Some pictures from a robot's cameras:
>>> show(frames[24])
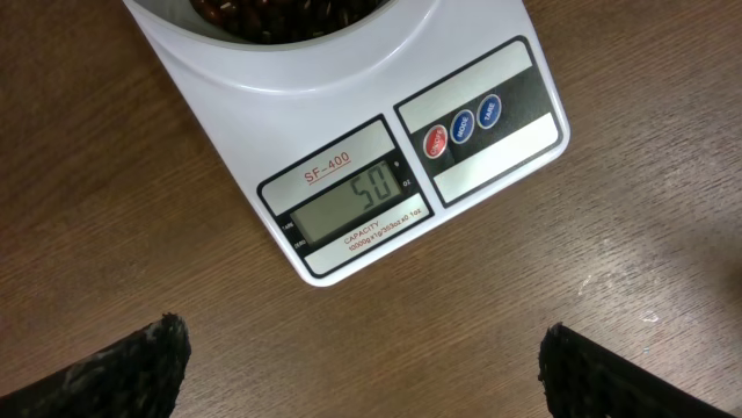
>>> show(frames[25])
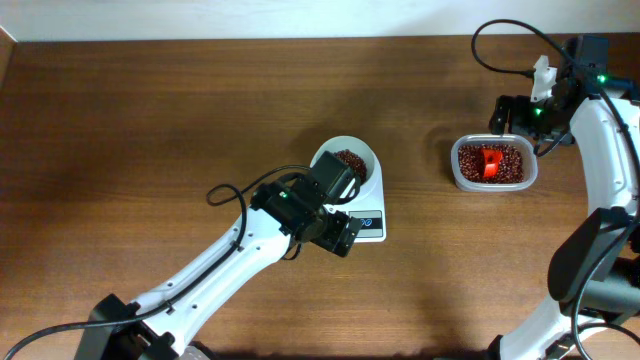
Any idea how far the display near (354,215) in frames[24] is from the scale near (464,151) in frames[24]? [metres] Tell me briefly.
approx 0.061 m

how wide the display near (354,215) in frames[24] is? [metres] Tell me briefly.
Just about 0.017 m.

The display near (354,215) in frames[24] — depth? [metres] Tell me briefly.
Around 0.183 m.

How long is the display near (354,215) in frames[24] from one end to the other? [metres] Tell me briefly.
Looks like 0.051 m.

